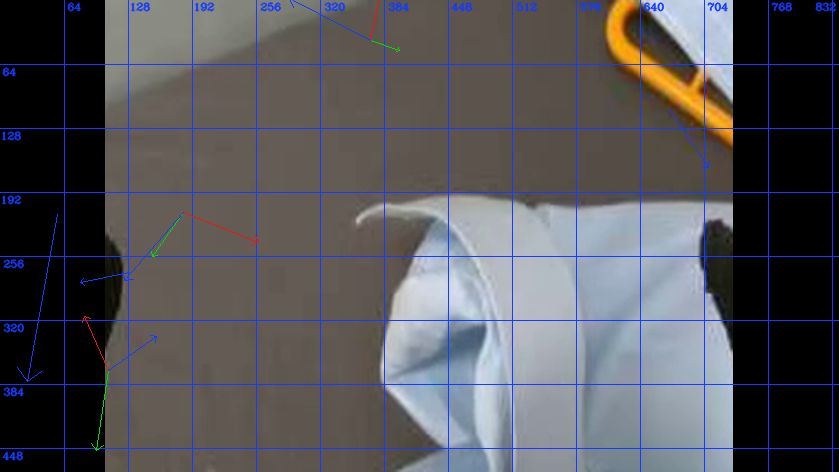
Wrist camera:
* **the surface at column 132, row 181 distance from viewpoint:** 55.0 cm
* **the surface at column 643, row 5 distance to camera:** 46.9 cm
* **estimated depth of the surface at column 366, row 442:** 42.4 cm
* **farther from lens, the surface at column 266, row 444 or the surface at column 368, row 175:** the surface at column 368, row 175
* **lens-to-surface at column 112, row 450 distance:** 44.6 cm
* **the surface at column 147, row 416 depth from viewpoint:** 45.4 cm
